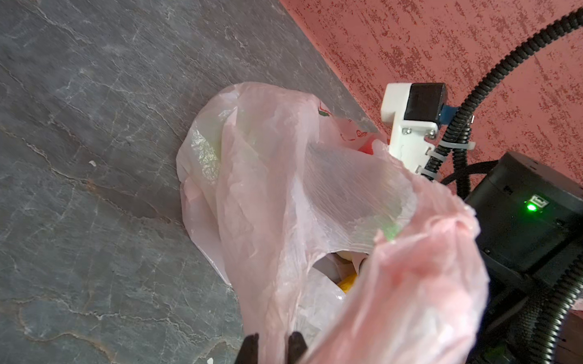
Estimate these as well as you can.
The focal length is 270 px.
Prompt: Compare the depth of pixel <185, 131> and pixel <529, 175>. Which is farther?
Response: pixel <185, 131>

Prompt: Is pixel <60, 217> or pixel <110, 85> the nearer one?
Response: pixel <60, 217>

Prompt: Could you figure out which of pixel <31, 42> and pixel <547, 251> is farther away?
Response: pixel <31, 42>

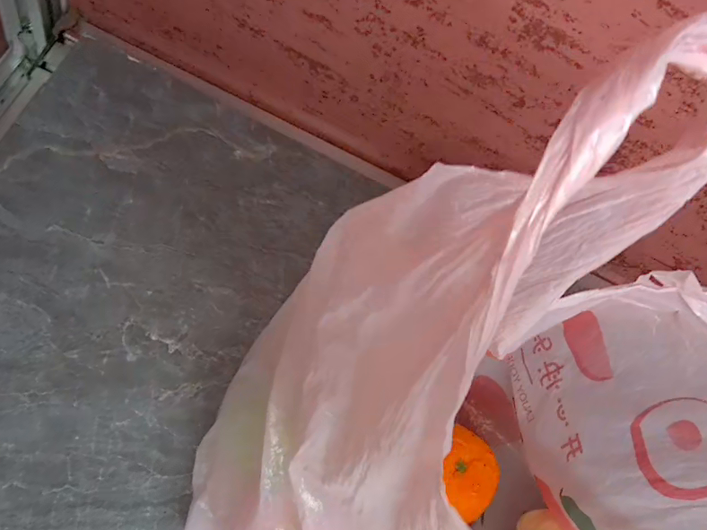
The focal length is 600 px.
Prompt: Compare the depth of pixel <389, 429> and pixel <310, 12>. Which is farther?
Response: pixel <310, 12>

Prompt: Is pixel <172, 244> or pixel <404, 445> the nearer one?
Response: pixel <404, 445>

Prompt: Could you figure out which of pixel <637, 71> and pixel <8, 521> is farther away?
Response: pixel <8, 521>

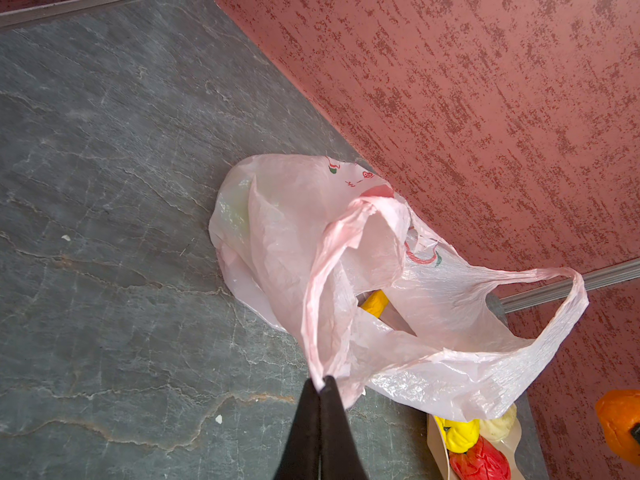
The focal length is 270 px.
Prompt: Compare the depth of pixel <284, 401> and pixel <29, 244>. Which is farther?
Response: pixel <284, 401>

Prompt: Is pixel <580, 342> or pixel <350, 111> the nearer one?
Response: pixel <350, 111>

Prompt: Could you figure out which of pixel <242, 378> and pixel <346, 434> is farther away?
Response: pixel <242, 378>

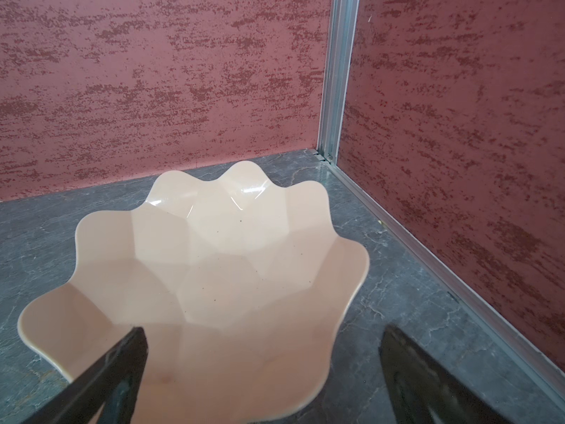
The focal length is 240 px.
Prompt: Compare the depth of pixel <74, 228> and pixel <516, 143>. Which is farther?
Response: pixel <74, 228>

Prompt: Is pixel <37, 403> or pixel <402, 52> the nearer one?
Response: pixel <37, 403>

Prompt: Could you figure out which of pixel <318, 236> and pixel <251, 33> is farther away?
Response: pixel <251, 33>

